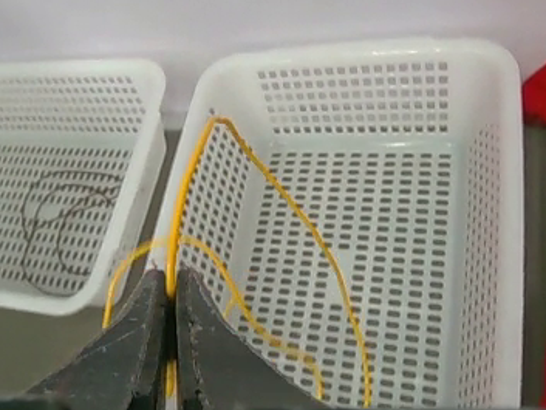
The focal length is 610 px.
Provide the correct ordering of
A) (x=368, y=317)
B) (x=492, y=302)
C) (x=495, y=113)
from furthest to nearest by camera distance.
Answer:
1. (x=368, y=317)
2. (x=495, y=113)
3. (x=492, y=302)

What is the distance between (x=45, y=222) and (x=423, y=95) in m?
0.414

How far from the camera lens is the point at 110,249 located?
19.69 inches

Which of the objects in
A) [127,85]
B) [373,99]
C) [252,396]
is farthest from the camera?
[127,85]

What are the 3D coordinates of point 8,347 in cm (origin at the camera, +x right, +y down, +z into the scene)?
(-27.4, 14.8, 59.8)

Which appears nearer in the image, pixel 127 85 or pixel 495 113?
pixel 495 113

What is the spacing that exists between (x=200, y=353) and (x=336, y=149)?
523 mm

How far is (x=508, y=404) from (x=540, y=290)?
151mm

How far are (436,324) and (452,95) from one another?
7.56 inches

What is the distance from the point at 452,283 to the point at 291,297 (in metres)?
0.133

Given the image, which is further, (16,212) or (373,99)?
(16,212)

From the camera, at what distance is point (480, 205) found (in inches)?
19.44

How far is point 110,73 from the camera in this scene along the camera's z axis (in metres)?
0.599

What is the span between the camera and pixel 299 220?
0.577 meters

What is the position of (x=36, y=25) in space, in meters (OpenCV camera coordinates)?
(-0.243, -0.186, 0.597)

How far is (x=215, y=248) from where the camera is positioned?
54.9 cm

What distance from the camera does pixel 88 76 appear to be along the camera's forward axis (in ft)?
2.004

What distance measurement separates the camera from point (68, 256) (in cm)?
62.6

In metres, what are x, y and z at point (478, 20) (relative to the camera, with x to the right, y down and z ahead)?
(0.166, -0.150, 0.519)

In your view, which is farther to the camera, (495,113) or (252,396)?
(495,113)

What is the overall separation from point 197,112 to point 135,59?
10.8 cm

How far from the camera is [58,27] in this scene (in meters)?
0.595

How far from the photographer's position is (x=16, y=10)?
0.578m
